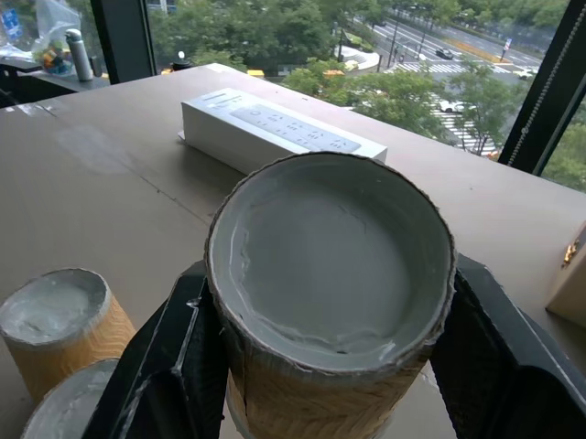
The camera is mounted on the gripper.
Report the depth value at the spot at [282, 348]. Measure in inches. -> 2.5
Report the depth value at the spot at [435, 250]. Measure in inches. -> 2.8
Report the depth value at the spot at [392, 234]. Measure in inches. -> 3.0
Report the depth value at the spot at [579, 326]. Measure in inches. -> 12.9
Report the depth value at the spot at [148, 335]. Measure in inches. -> 2.5
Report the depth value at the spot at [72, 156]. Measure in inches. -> 20.7
